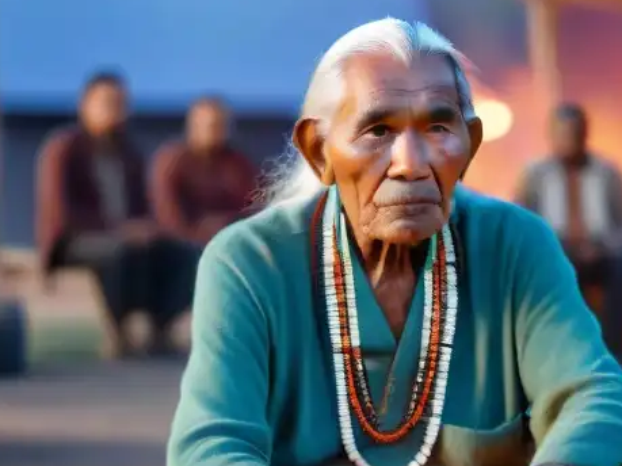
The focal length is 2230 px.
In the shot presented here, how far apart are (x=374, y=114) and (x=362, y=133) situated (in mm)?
46

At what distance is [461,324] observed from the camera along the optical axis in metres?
4.17

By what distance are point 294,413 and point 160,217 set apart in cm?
955

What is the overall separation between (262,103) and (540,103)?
10.5 metres

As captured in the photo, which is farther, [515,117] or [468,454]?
[515,117]

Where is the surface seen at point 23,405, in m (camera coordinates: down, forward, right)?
(0.83, 10.80, -1.37)

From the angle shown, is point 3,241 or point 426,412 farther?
point 3,241

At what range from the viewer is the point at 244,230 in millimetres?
4212

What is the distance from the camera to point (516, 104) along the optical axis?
4146cm

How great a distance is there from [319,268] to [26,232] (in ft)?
70.7

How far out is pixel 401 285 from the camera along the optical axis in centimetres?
419

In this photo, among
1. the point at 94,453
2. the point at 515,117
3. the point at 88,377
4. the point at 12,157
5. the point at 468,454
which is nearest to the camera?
the point at 468,454

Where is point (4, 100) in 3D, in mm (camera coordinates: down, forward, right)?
(-1561, 26697, -3613)

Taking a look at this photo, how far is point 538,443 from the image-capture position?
4.12 m

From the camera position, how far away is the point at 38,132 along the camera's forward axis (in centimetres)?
2534

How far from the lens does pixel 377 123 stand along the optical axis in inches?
156

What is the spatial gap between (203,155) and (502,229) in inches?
373

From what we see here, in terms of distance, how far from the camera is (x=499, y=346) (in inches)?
164

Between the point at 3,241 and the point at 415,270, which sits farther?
the point at 3,241

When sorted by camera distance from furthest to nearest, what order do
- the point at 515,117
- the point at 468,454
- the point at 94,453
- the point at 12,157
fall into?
the point at 515,117 → the point at 12,157 → the point at 94,453 → the point at 468,454

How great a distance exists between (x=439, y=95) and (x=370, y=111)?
13cm

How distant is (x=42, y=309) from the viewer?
17935mm

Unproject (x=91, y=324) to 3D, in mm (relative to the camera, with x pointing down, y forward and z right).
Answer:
(664, 16318, -1589)
